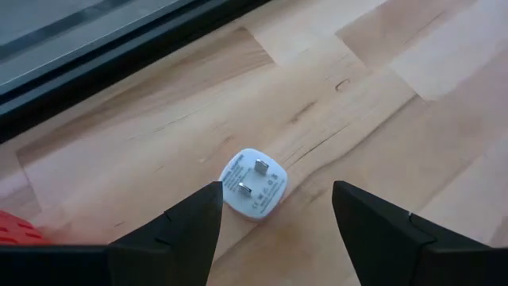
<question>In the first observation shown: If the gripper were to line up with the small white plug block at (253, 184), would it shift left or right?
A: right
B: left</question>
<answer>B: left</answer>
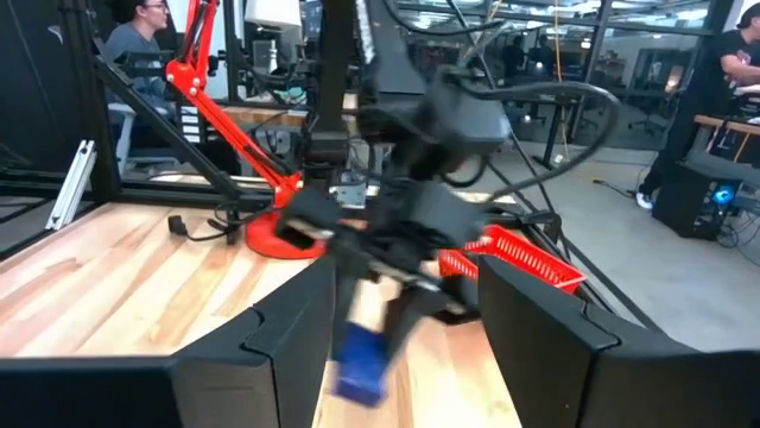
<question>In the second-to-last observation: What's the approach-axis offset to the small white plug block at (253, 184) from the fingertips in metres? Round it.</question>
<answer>0.01 m</answer>
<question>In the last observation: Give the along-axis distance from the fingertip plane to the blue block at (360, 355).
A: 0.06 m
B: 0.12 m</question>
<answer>B: 0.12 m</answer>
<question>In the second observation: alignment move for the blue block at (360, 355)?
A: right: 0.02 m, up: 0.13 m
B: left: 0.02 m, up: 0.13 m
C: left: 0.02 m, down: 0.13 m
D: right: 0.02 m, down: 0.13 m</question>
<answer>C: left: 0.02 m, down: 0.13 m</answer>
